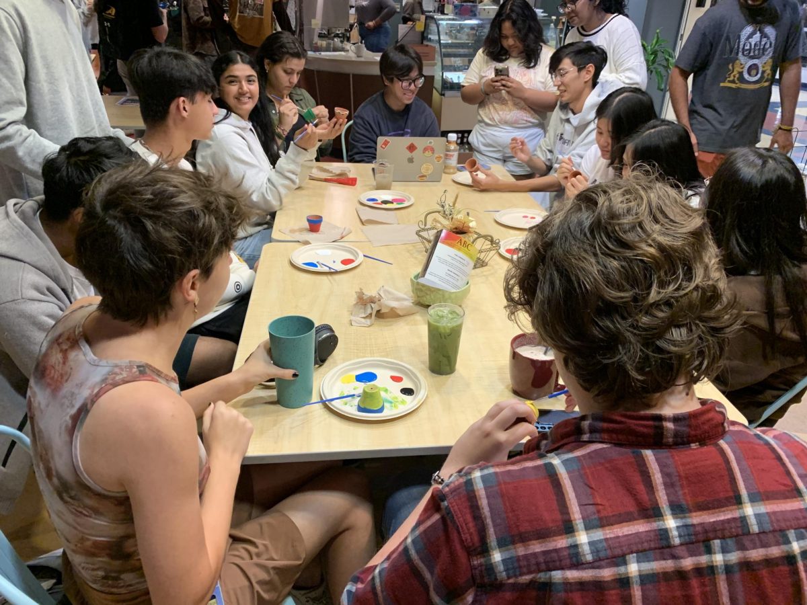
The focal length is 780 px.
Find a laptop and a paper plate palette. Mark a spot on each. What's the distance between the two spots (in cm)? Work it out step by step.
Laptop: at (413, 157), depth ≈ 304.7 cm
Paper plate palette: at (380, 375), depth ≈ 174.4 cm
Gap in the image plane ≈ 73.8 cm
Depth gap = 304.7 - 174.4 = 130.3 cm
Straight-line distance = √(gap in the image plane² + depth gap²) = √(73.8² + 130.3²) = 149.7 cm
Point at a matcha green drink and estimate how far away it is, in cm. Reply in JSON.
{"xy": [444, 337], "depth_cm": 169.9}
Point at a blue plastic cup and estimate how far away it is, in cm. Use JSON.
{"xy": [294, 357], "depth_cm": 159.8}
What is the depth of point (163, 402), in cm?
126.2
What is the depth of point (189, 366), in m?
2.151
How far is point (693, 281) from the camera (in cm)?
113.3
